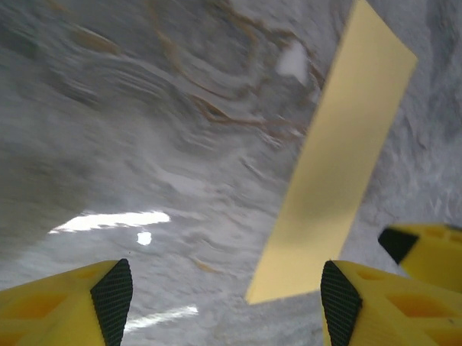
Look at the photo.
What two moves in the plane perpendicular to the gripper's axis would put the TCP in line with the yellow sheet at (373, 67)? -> Right: 9.4 cm, up: 4.5 cm.
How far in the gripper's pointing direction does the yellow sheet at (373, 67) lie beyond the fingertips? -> 13.0 cm.
